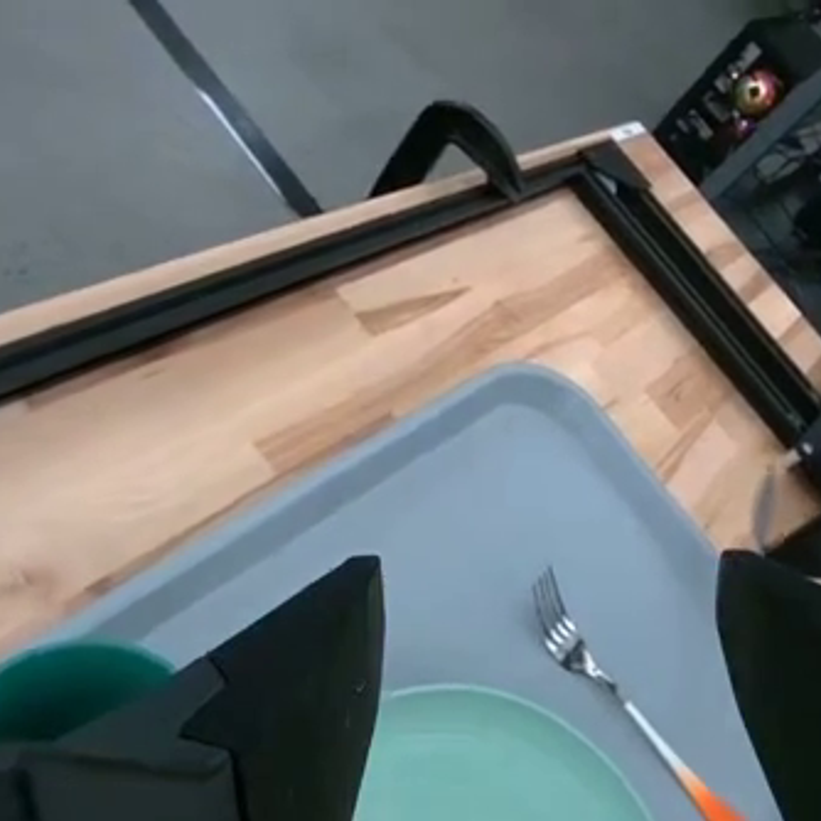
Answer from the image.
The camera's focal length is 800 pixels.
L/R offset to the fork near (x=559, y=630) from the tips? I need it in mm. Should be 38 millimeters to the right.
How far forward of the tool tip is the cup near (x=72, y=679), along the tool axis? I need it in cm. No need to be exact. That'd be 12 centimeters.
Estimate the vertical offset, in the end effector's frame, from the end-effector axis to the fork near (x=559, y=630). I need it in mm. You'd move 209 millimeters down.
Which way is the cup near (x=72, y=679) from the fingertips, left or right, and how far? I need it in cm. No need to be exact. About 14 centimeters to the left, I think.
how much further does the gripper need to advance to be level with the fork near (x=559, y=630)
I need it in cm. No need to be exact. 32 centimeters along the approach axis.
